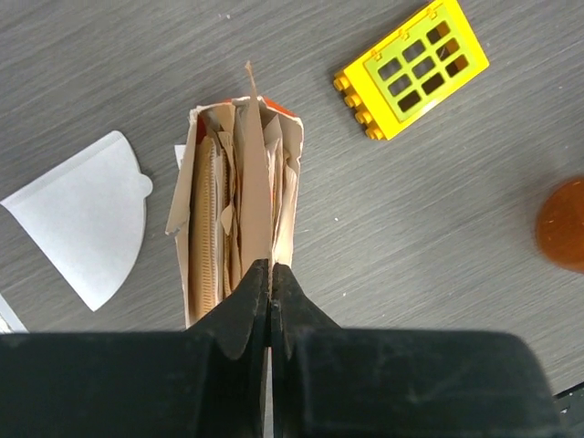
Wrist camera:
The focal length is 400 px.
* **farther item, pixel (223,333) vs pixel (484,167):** pixel (484,167)
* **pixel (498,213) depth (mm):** 372
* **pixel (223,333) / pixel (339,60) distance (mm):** 292
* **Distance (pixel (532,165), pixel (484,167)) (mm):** 46
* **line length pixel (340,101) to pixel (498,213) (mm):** 182
